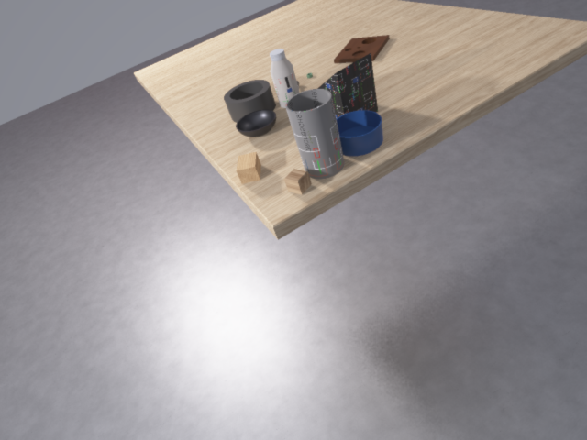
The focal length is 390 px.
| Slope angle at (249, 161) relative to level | 1 deg |
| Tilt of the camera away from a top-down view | 50 deg |
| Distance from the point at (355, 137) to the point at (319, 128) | 3.3 in |
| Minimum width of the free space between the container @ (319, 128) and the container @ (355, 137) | 0.2 in |
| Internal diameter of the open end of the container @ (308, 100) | 2.5 in |
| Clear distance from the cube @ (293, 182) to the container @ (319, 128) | 0.6 in |
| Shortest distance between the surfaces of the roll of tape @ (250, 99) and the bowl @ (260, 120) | 0.4 in |
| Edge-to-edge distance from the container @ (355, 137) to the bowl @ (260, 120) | 5.4 in |
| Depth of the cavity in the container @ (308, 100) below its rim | 4.4 in |
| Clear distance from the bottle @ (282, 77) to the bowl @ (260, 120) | 2.1 in |
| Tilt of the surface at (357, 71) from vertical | 0 deg |
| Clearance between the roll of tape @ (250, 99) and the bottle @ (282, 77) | 0.4 in |
